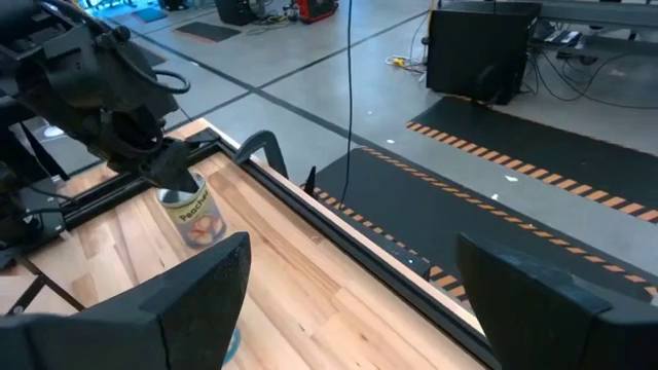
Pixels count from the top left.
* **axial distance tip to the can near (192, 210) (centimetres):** 34
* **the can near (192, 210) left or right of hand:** left
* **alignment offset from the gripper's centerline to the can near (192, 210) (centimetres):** 20 to the left; 14 down
